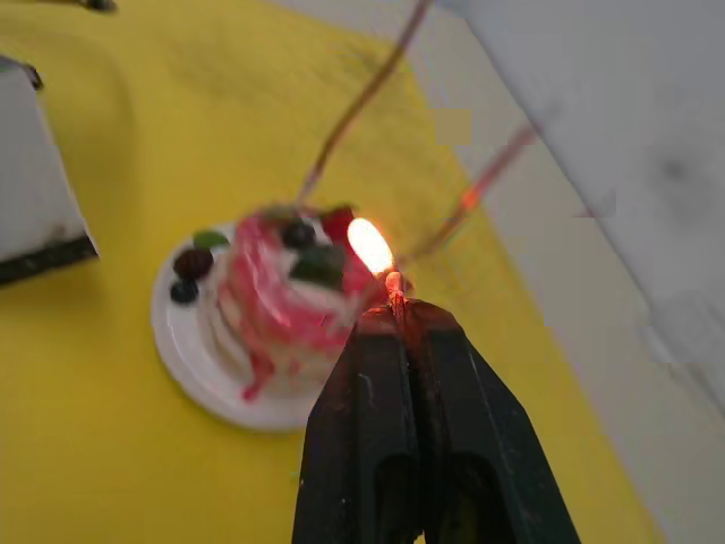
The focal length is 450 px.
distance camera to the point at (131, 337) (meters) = 0.21
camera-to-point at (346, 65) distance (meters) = 0.47
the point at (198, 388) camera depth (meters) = 0.21
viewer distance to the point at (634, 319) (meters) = 0.53
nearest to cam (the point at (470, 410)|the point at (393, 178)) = point at (470, 410)
